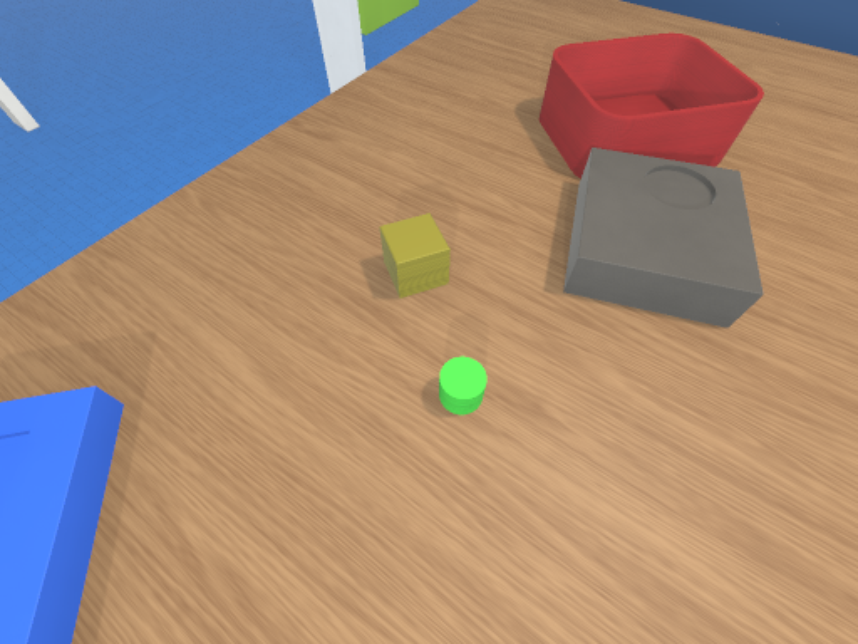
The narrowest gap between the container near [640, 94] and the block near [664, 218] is 0.6 cm.
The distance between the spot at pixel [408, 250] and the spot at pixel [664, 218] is 18.2 cm.
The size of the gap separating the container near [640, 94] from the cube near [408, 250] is 16.1 cm.
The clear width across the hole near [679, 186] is 5.2 cm.
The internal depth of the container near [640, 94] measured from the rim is 5.7 cm.
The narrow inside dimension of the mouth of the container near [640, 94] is 12.1 cm.
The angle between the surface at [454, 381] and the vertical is 90°.
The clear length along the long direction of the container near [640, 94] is 14.1 cm.
